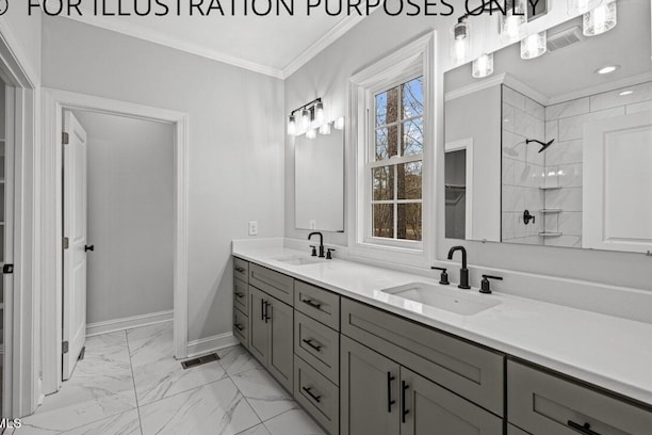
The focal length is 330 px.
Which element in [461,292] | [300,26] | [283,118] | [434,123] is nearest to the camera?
[461,292]

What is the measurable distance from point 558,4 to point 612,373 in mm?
1378

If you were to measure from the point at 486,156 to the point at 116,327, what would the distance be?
11.7 feet

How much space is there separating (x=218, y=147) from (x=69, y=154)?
104 cm

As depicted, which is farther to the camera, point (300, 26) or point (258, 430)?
point (300, 26)

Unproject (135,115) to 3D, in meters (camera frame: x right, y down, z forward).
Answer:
(-1.46, -0.78, 2.49)

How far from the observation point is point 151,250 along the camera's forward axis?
343cm

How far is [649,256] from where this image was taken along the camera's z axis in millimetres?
1111

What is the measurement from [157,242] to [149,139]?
108 cm

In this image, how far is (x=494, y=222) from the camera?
60.1 inches

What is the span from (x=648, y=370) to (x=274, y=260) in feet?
6.52

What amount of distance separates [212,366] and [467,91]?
101 inches

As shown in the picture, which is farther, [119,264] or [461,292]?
[119,264]

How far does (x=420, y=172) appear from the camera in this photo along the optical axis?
2.07 m

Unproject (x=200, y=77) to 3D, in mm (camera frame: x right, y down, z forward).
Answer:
(-1067, -1195, 2766)

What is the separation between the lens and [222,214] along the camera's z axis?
2.86 m

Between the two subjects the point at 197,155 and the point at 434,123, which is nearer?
the point at 434,123

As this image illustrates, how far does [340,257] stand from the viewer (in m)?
2.49

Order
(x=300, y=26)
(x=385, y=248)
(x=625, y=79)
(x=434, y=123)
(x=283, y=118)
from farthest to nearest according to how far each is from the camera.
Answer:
(x=283, y=118) → (x=300, y=26) → (x=385, y=248) → (x=434, y=123) → (x=625, y=79)

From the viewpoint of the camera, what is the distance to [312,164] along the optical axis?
2.80 meters

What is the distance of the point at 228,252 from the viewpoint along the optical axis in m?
2.91

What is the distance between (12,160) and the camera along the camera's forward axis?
1.86 meters

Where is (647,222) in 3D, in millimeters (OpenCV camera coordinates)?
(1098, 16, 1116)
